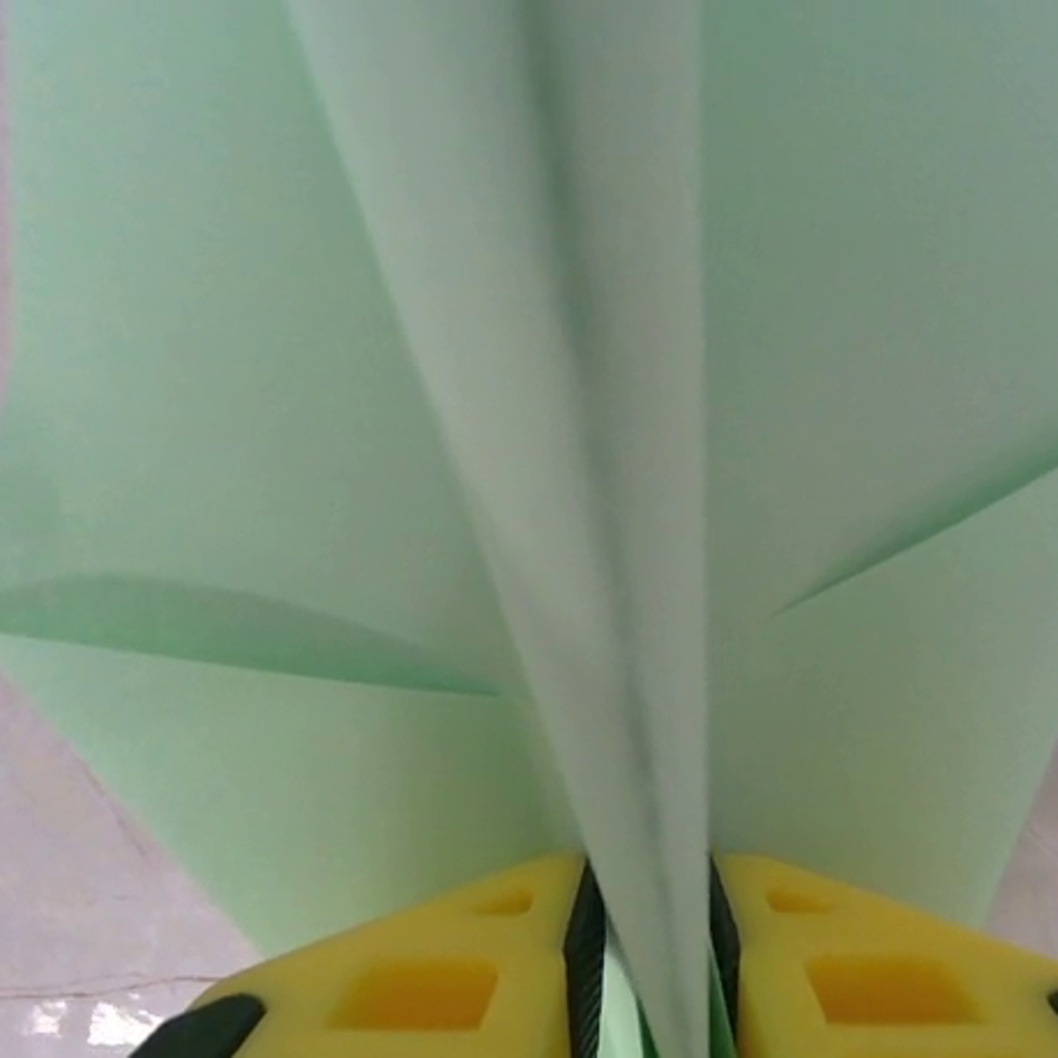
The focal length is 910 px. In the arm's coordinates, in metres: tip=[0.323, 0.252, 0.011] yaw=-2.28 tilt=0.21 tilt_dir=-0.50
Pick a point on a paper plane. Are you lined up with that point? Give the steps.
Paper plane: pixel (600, 416)
Going straight down, the gripper lands at: (649, 895)
Gap right in the picture ~ -0.003 m
Gap up in the picture ~ 0.048 m
Picture right, in the arm's axes = (cos(yaw), sin(yaw)) = (cos(-2.28), sin(-2.28)) = (-0.651, -0.759)
Picture up, in the arm's axes = (-sin(yaw), cos(yaw)) = (0.759, -0.651)
Move = gap right * picture right + gap up * picture up = -0.003 * (-0.651, -0.759) + 0.048 * (0.759, -0.651) = (0.038, -0.029) m
Goal = tip + move = (0.323, 0.252) + (0.038, -0.029) = (0.361, 0.223) m
Length of the move = sqrt(0.038**2 + (-0.029)**2) = 0.048 m
Lined up (within 0.02 m)? 0.048 >= 0.02, so no
